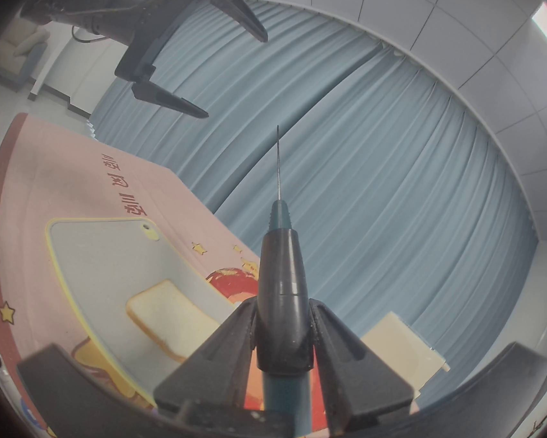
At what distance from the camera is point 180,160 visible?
46.10 inches

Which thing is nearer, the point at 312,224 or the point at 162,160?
the point at 312,224

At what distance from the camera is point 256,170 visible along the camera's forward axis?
102.7 cm

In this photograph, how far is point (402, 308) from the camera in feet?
2.950

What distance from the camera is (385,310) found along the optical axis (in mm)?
924

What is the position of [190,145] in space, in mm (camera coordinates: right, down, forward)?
(-653, -563, 1162)

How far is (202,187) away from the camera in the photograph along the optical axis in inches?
44.07

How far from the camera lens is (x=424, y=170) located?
899 millimetres

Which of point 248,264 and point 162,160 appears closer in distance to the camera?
point 248,264

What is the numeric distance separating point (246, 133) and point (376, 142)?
0.919 metres

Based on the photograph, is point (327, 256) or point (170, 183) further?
point (327, 256)

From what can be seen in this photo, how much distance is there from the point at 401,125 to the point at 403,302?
1.310m

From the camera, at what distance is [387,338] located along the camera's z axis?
337 millimetres

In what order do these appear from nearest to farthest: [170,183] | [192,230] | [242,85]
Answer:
[192,230]
[170,183]
[242,85]

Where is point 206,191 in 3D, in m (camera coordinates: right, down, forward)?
(-0.462, -0.185, 1.111)

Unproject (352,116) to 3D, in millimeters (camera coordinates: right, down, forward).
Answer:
(564, -740, 1001)

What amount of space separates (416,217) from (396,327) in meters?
0.912

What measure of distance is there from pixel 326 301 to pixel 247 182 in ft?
3.034

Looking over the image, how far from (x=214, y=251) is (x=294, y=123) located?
101.8cm

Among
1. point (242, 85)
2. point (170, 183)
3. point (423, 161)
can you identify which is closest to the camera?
point (170, 183)

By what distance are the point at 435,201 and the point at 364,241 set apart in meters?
0.649

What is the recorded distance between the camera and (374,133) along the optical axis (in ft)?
3.202

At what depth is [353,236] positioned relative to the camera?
0.983 metres
